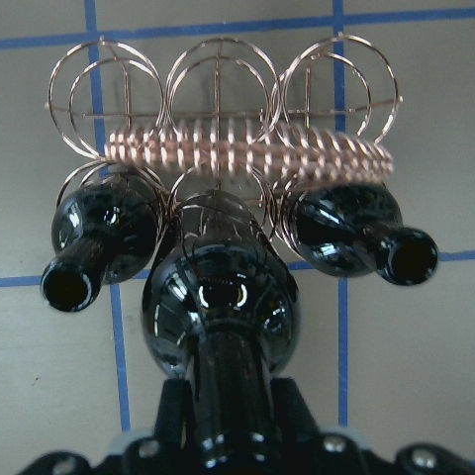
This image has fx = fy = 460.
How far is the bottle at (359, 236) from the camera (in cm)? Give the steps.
True size ≈ 6.0 cm
Edge pixels: (354, 275), (367, 184)
Size in the image = √((367 − 354)² + (275 − 184)²) = 92 px
Depth = focal length × true size ÷ size in the image = 460 × 6.0 ÷ 92 = 30.0 cm
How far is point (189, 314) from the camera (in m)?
0.181
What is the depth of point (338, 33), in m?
0.439
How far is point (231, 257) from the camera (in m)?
0.192
